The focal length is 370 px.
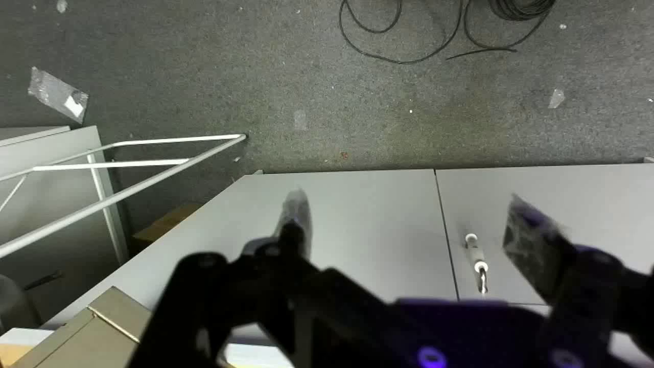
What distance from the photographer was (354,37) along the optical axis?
1.127m

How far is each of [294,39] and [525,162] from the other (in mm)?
799

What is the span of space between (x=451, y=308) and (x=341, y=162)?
116.2cm

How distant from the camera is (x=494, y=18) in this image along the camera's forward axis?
3.338 ft

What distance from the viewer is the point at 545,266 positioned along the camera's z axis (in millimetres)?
131

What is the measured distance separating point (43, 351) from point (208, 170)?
1071mm

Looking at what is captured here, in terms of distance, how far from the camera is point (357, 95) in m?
1.174

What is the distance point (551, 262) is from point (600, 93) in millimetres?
1138

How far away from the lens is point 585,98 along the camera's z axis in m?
1.027

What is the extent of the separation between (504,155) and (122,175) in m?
1.484

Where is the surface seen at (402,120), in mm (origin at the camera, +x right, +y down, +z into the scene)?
(226, -199, 1161)

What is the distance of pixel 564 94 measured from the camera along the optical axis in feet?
3.400

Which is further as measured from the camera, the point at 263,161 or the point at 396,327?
the point at 263,161

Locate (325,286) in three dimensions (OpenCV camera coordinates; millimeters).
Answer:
(-1, 25, 91)

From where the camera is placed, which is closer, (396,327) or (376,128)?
(396,327)

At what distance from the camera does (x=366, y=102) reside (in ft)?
3.853

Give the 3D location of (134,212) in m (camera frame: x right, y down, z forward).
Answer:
(-0.830, 0.119, 1.595)

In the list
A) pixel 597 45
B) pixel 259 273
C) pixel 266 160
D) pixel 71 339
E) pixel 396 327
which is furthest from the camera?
pixel 266 160

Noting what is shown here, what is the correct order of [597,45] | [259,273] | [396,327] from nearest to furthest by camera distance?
1. [396,327]
2. [259,273]
3. [597,45]

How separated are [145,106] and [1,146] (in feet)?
1.562

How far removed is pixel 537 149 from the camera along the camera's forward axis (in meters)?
1.094

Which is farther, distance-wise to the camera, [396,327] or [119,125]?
[119,125]

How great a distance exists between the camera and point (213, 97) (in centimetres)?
132.1
